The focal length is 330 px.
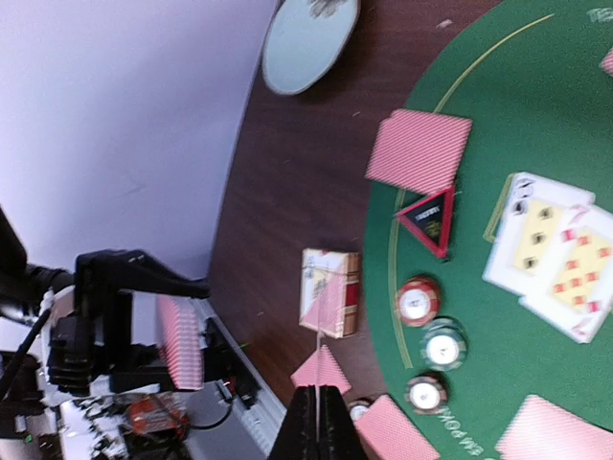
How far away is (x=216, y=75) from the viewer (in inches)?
20.88

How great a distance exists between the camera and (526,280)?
20.7 cm

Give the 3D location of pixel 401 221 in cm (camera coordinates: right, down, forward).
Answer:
(8.2, -0.5, 28.7)

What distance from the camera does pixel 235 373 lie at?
0.525m

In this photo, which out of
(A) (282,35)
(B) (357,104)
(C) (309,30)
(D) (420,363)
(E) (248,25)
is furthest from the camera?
(E) (248,25)

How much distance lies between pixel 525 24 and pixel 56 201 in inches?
27.72

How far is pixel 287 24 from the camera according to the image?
44.1cm

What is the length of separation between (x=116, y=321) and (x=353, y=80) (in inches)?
13.62

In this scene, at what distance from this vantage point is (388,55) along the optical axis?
1.032ft

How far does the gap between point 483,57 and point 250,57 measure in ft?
1.466

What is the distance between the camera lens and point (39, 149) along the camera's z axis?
40.6 cm

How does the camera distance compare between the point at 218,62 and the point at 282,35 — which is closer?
the point at 282,35

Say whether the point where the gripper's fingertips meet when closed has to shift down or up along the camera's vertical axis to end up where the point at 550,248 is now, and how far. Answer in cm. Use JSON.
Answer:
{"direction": "up", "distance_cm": 3.9}

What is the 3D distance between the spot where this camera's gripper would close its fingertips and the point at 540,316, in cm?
19.9

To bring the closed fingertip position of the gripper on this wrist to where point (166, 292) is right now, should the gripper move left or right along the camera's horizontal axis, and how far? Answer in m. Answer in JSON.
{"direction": "left", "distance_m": 0.106}

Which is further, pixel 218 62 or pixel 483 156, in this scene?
pixel 218 62

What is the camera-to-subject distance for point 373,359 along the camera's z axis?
317 millimetres

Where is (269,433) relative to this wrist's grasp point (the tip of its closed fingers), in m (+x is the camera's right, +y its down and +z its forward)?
(-0.069, 0.277, 0.357)

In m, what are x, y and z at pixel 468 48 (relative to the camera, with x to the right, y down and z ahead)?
(0.143, -0.163, 0.241)

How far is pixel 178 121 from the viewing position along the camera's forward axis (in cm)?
53.1

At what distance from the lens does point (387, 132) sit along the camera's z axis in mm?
312

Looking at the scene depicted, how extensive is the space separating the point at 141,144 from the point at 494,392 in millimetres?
611

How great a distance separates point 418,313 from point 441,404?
87mm

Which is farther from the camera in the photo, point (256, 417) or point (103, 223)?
point (103, 223)

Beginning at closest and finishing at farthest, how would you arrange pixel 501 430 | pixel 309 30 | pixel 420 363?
pixel 501 430
pixel 420 363
pixel 309 30

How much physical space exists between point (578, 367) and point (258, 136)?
0.504 metres

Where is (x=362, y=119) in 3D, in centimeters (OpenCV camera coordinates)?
(5.6, -11.9, 34.2)
